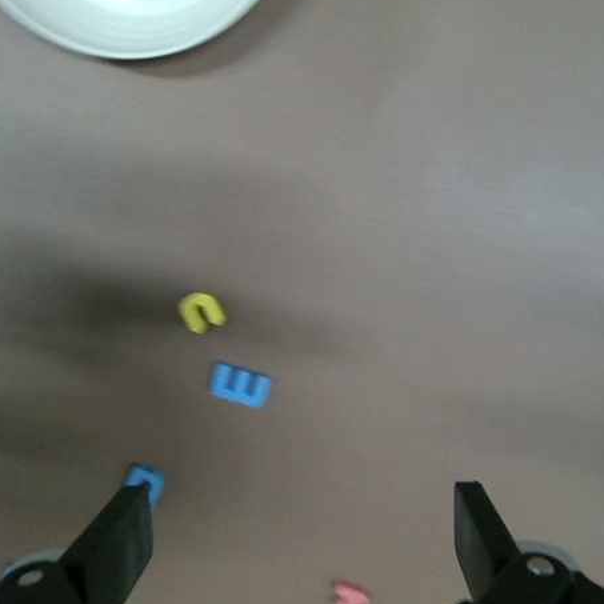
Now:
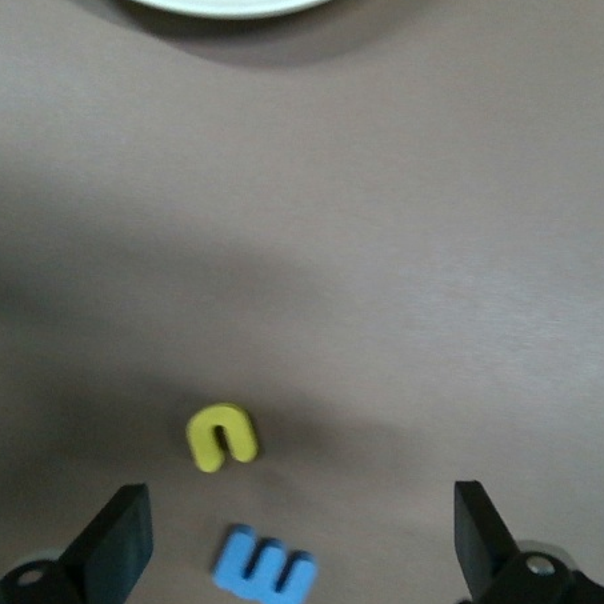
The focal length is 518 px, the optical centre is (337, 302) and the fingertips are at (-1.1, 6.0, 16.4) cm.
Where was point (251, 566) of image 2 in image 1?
[231, 383]
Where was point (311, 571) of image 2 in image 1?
[270, 384]
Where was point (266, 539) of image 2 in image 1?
[239, 367]
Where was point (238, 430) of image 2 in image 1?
[212, 308]
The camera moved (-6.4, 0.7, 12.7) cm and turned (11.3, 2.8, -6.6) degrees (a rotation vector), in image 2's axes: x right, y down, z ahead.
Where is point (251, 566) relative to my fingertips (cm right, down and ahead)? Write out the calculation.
Match in image 1: (231, 383)
Lens distortion: small
With the camera's turn undone = (231, 383) rotated by (-11.3, -2.8, 6.6) degrees = (183, 479)
Shift in y = 479 - 566 = -87 px
Pixels from centre = 479 - 302 = 177 px
Depth = (focal length * move down - pixels from centre * move ahead) / shift = (518 * 0.7 - 177 * 12.7) / (-87) = (362.6 - 2247.9) / (-87) = -1885.3 / (-87) = 21.7 cm
Right of the camera ~ -3.7 cm
Down from the camera ~ 11.2 cm
From the fingertips = (right, down, depth) - fingertips = (-3.7, 11.2, 21.7) - (-1.1, 6.0, 16.4) = (-2.6, 5.2, 5.3) cm
Would closing now pinch that exact spot? no
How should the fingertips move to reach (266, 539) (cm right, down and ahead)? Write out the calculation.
Match in image 1: (239, 367)
Lens distortion: small
With the camera's turn undone = (239, 367) rotated by (-11.3, -2.8, 6.6) degrees = (194, 462)
Shift in y = 462 - 539 = -77 px
Pixels from centre = 462 - 302 = 160 px
Depth = (focal length * move down - pixels from centre * move ahead) / shift = (518 * 0.7 - 160 * 12.7) / (-77) = (362.6 - 2032) / (-77) = -1669.4 / (-77) = 21.7 cm
Right of the camera = (x - centre x) * depth / focal length = (266 - 337) * 21.7 / 518 = -3.0 cm
Down from the camera = (y - centre y) * depth / focal length = (539 - 302) * 21.7 / 518 = 9.9 cm
From the fingertips = (right, down, depth) - fingertips = (-3.0, 9.9, 21.7) - (-1.1, 6.0, 16.4) = (-1.9, 3.9, 5.3) cm
Would closing now pinch that exact spot? no
